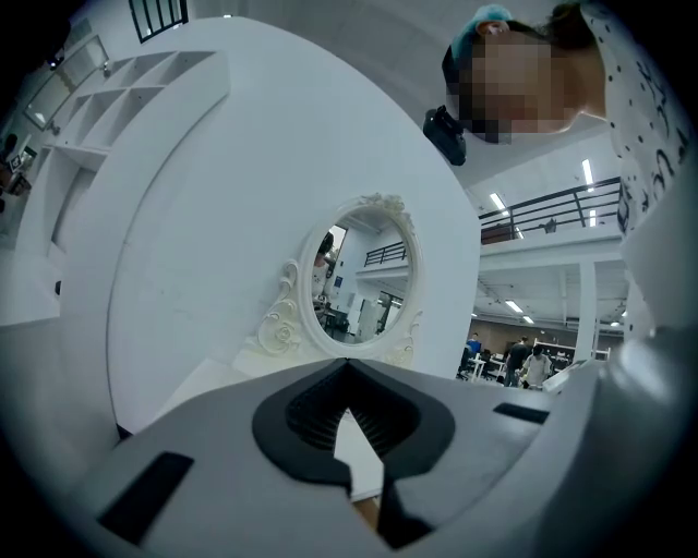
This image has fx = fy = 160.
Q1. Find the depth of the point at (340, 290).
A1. Its depth is about 0.625 m.

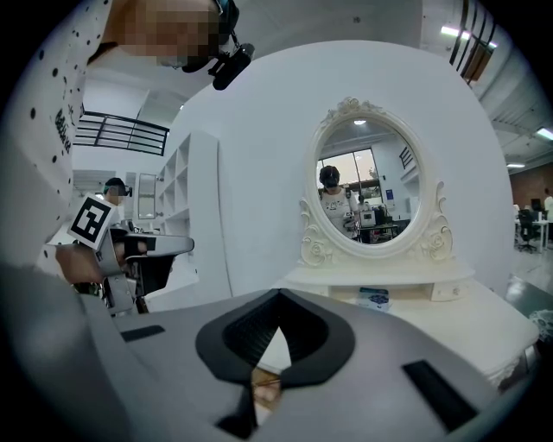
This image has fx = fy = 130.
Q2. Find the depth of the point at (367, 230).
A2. Its depth is about 0.479 m.

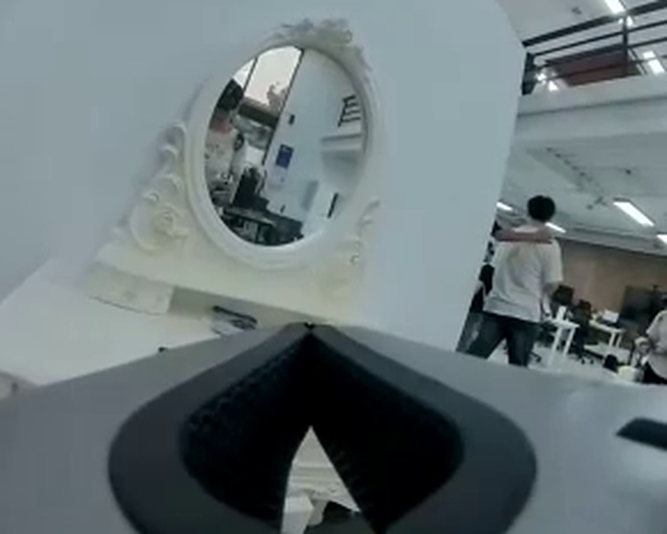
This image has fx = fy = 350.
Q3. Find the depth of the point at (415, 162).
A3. Its depth is about 1.073 m.

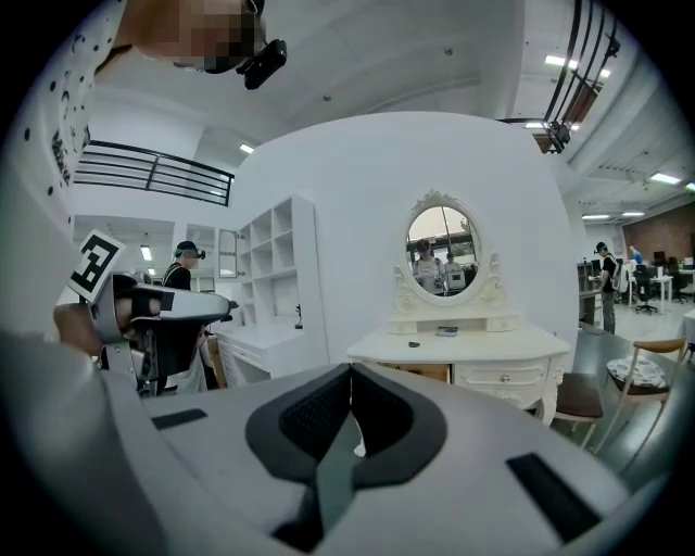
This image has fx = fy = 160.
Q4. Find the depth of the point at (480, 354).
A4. Its depth is about 0.500 m.

